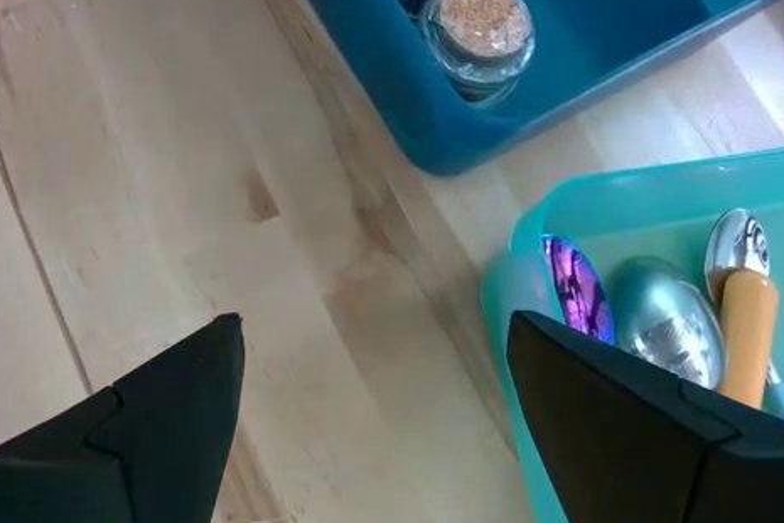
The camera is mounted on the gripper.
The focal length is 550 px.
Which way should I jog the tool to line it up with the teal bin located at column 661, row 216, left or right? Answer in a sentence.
With the gripper as reference, the teal bin located at column 661, row 216 sits to the right.
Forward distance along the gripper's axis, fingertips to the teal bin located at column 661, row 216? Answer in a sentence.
Only counting the approach direction, the teal bin located at column 661, row 216 is forward of the fingertip plane by 111 mm.
